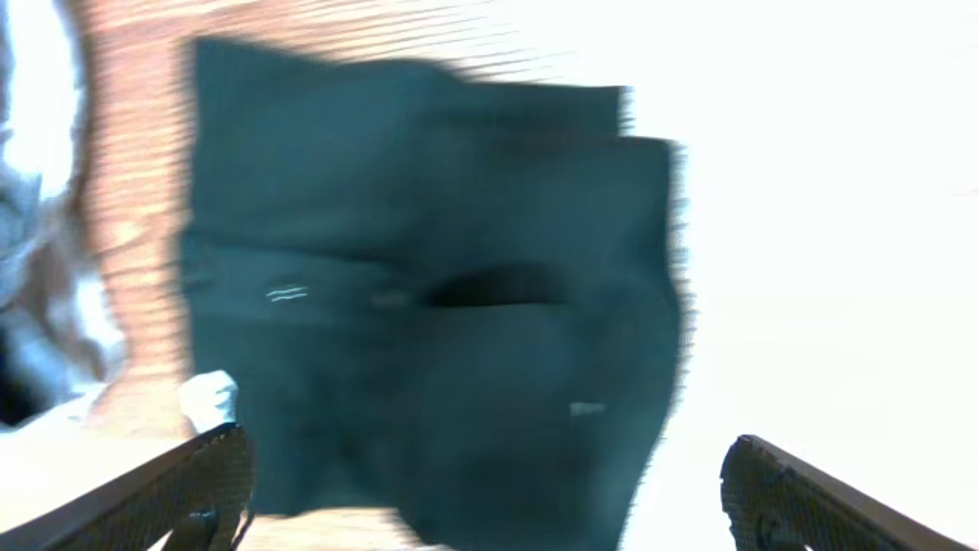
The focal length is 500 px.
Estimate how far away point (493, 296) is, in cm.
23.3
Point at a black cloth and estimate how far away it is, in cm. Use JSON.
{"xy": [430, 293], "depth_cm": 23.8}
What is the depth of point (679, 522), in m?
0.248
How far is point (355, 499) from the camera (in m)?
0.263
